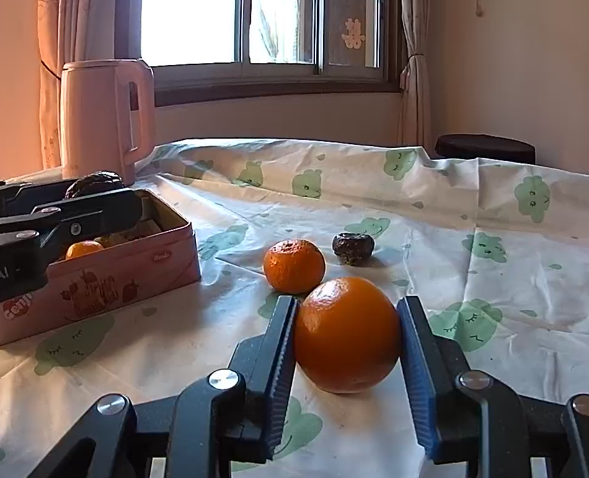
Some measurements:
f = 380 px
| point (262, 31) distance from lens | 164 cm. |
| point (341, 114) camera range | 199 cm. |
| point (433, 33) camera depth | 220 cm. |
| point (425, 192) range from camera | 43 cm. |
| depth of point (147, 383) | 20 cm. |
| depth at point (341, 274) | 31 cm. |
